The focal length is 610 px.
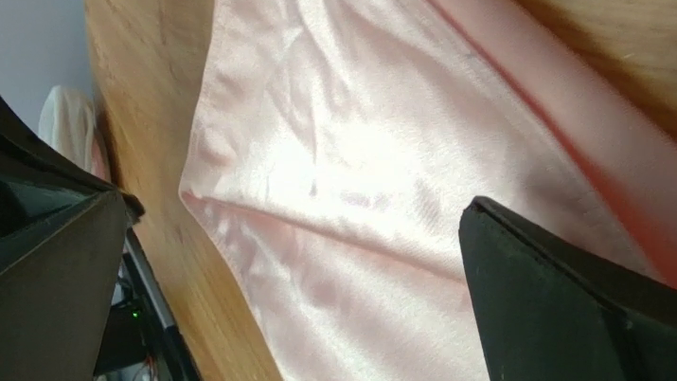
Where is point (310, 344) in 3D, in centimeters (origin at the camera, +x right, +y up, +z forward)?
(-1.5, -7.4, 30.5)

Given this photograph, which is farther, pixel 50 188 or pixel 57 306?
pixel 50 188

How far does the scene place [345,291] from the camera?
0.261m

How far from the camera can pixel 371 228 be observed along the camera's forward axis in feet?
0.758

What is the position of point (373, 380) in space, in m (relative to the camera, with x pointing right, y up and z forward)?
(0.013, -0.076, 0.256)

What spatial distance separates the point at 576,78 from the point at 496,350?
62mm

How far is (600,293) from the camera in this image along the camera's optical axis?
0.090 m

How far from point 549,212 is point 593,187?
16mm

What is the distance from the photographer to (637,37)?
0.412 feet

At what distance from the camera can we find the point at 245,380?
41.3cm

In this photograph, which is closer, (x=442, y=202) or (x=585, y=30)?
(x=585, y=30)

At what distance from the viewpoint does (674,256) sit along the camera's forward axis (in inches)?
5.08

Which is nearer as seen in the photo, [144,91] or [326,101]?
[326,101]

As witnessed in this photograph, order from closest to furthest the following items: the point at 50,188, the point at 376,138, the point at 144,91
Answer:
the point at 376,138 → the point at 50,188 → the point at 144,91

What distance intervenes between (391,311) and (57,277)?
0.146 metres

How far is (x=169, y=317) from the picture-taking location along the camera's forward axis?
61.3cm

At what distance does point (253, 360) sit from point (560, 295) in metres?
0.319

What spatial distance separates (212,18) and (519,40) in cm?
21.9

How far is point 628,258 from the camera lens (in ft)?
0.456

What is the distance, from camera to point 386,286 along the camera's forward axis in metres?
0.231

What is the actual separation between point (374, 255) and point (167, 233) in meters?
0.341

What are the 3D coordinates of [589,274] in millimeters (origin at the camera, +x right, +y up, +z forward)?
(38, -12, 97)

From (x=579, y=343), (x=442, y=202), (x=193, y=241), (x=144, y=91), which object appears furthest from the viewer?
(x=144, y=91)
